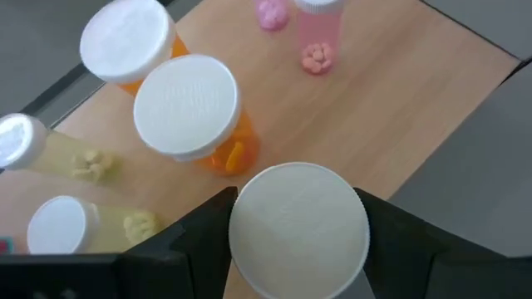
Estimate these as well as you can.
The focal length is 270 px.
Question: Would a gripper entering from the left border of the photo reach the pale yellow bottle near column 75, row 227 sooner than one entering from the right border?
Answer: Yes.

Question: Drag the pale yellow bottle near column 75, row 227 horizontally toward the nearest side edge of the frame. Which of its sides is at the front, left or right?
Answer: Left.

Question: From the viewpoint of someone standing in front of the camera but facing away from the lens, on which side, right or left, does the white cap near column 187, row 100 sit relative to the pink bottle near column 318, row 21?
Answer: Left.

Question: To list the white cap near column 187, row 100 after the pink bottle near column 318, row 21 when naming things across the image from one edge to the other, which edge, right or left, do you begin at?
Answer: Right.

